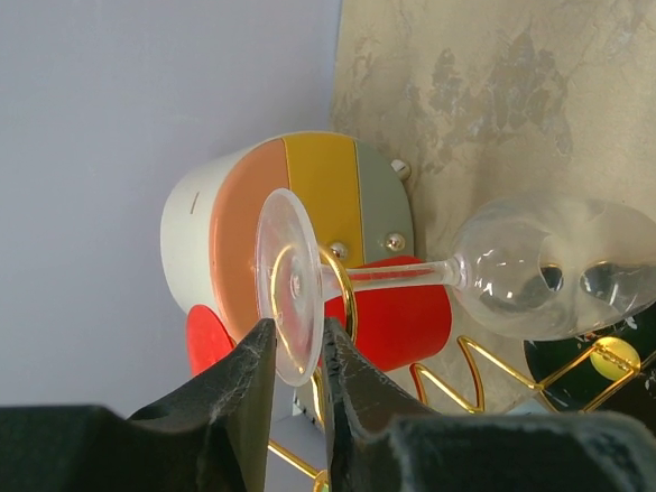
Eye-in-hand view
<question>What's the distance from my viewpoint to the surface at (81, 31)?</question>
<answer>About 442 millimetres</answer>
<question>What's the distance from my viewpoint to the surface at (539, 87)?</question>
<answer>About 381 millimetres</answer>
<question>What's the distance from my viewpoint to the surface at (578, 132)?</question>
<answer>About 362 millimetres</answer>
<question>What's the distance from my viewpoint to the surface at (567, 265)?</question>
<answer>About 175 millimetres</answer>
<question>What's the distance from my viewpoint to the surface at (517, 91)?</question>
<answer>About 398 millimetres</answer>
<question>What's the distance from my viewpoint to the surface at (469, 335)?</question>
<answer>About 476 millimetres</answer>
